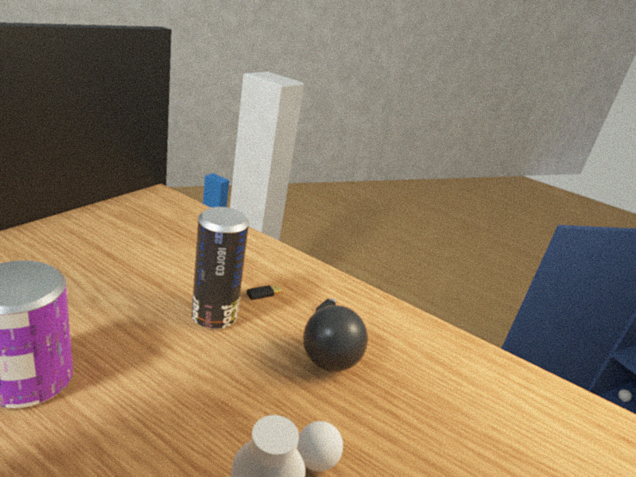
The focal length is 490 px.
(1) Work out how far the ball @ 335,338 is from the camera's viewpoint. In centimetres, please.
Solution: 49.6 centimetres
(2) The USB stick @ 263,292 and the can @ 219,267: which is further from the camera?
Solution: the USB stick
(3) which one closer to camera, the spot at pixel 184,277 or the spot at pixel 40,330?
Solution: the spot at pixel 40,330
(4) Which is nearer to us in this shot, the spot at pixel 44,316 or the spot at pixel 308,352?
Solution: the spot at pixel 44,316
